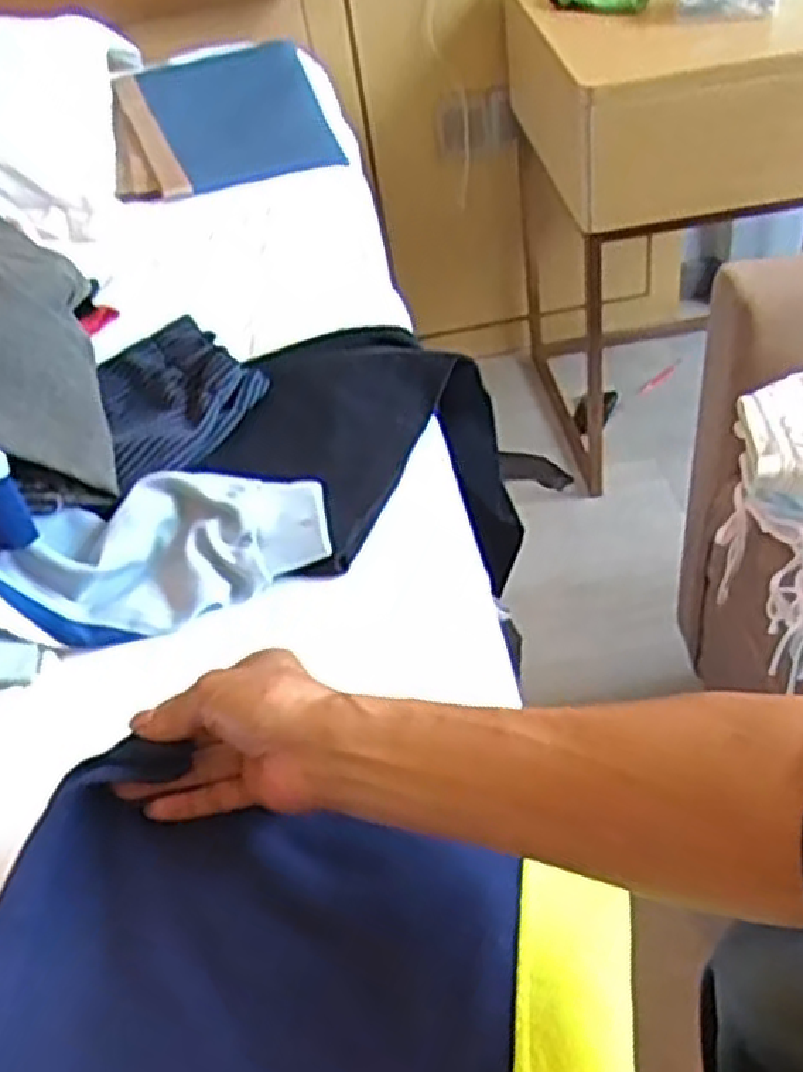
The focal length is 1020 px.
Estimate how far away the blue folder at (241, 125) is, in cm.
131.4
